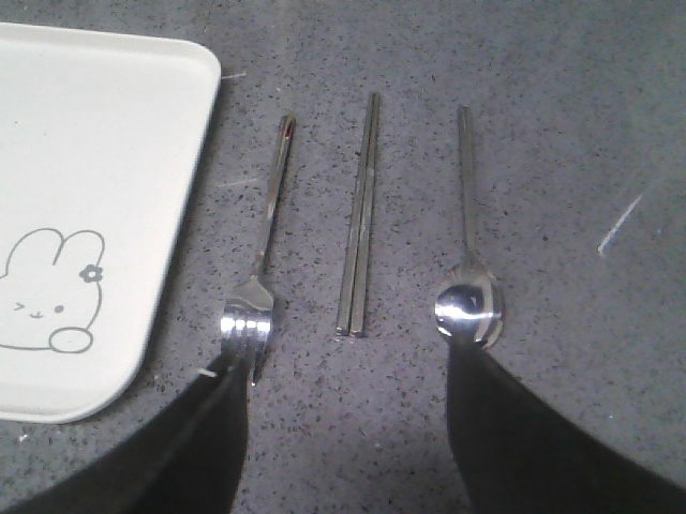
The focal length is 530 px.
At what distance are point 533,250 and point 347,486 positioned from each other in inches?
6.62

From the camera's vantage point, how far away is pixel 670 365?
27.3 cm

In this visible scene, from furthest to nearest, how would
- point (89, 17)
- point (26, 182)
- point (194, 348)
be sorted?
point (89, 17) > point (26, 182) > point (194, 348)

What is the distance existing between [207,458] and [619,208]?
31.8cm

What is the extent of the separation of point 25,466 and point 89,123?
0.673ft

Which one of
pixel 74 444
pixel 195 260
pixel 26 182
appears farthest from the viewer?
pixel 26 182

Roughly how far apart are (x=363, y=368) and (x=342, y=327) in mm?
24

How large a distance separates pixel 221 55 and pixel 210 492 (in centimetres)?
35.4

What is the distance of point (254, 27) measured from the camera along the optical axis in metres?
0.407

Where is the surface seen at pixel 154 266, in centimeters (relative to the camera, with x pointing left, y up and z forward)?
(9.9, -1.2, 28.3)

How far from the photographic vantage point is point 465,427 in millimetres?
102

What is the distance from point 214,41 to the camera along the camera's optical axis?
1.295 feet

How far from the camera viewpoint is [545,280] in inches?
11.69

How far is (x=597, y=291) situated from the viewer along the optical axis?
29.5 cm

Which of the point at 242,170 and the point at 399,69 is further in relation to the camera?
the point at 399,69

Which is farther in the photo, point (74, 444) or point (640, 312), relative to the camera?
point (640, 312)

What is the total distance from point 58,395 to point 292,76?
9.89 inches

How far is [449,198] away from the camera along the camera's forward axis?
32.5 centimetres

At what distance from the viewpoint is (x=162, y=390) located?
248mm

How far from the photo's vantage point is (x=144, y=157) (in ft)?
1.065

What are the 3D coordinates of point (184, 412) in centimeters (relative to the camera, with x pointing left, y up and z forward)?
(2.5, -2.7, 8.7)

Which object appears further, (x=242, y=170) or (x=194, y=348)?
(x=242, y=170)

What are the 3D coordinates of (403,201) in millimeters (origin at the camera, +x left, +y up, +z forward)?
(-39, 26, 321)
